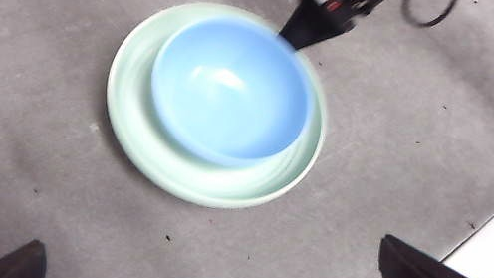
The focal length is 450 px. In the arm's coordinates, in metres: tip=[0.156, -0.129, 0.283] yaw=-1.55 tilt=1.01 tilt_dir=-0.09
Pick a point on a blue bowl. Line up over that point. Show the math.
Blue bowl: at (231, 89)
Where the gripper would land: below the image
Gap right in the image ~ 0.055 m
Gap up in the image ~ 0.278 m
Image right, in the arm's axes = (cos(yaw), sin(yaw)) = (cos(-1.55), sin(-1.55)) = (0.021, -1.000)
Image up, in the arm's axes = (-sin(yaw), cos(yaw)) = (1.000, 0.021)
Move = gap right * image right + gap up * image up = 0.055 * (0.021, -1.000) + 0.278 * (1.000, 0.021) = (0.279, -0.049) m
Goal = tip + move = (0.156, -0.129) + (0.279, -0.049) = (0.435, -0.178) m
Distance to move = sqrt(0.279**2 + (-0.049)**2) = 0.283 m
Lined up to begin with (within 0.02 m)? 0.283 >= 0.02, so no
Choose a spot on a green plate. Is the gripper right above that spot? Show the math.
Green plate: at (136, 117)
Where the gripper would land: below the image
Gap right in the image ~ -0.038 m
Gap up in the image ~ 0.223 m
Image right, in the arm's axes = (cos(yaw), sin(yaw)) = (cos(-1.55), sin(-1.55)) = (0.021, -1.000)
Image up, in the arm's axes = (-sin(yaw), cos(yaw)) = (1.000, 0.021)
Move = gap right * image right + gap up * image up = -0.038 * (0.021, -1.000) + 0.223 * (1.000, 0.021) = (0.222, 0.043) m
Goal = tip + move = (0.156, -0.129) + (0.222, 0.043) = (0.378, -0.086) m
Distance to move = sqrt(0.222**2 + 0.043**2) = 0.226 m
Lined up (within 0.02 m)? 0.226 >= 0.02, so no
